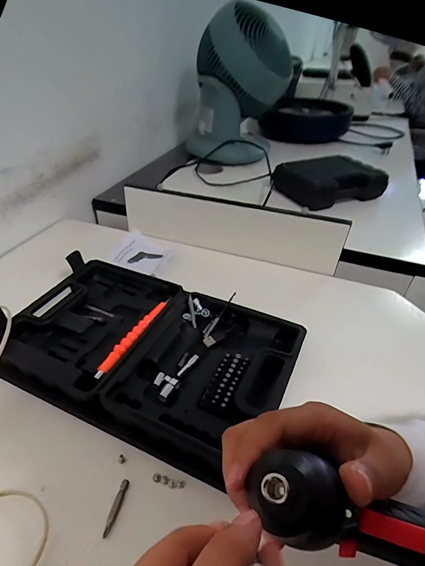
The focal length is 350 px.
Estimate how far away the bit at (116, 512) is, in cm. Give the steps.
Edges: (126, 479), (104, 539)
Physical size ~ 5.7 cm
Size in the image = sqrt((126 - 104)**2 + (539 - 479)**2) = 64 px
Depth = focal length * physical size / size in the image = 350 * 5.7 / 64 = 31.2 cm
